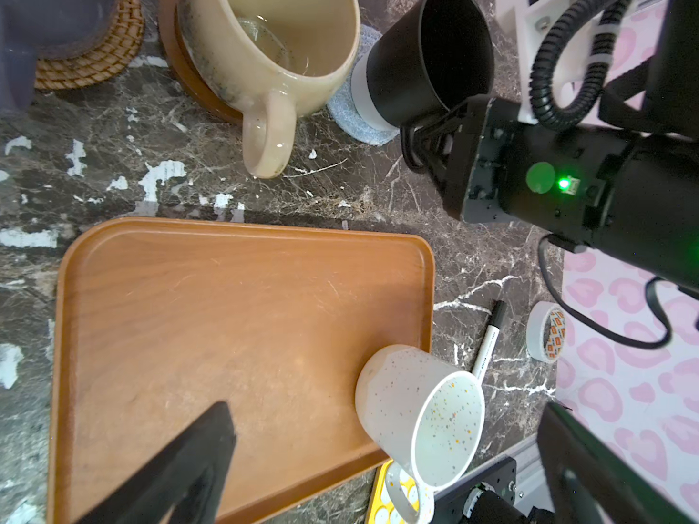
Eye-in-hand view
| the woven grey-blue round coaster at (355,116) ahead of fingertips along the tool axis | 26.2cm. |
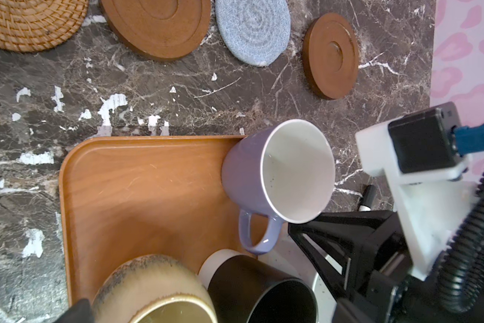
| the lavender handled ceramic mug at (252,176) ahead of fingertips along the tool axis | 14.0cm. |
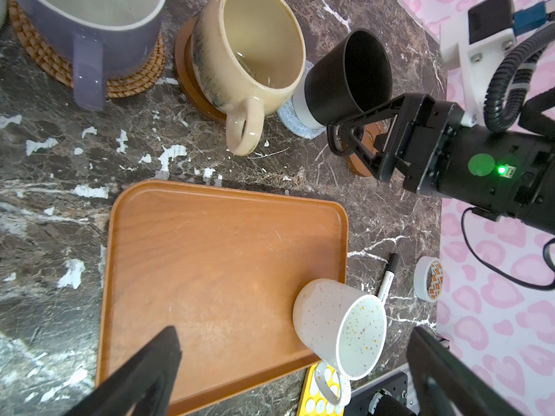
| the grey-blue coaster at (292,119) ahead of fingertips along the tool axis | 28.5cm. |
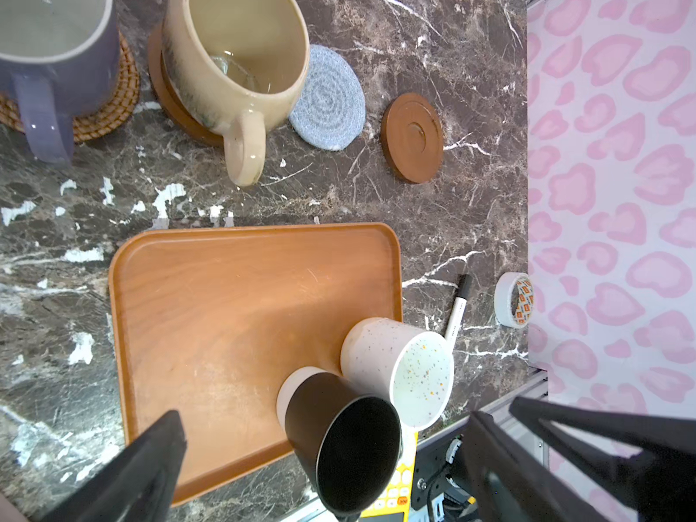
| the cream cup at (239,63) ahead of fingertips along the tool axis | 25.7cm. |
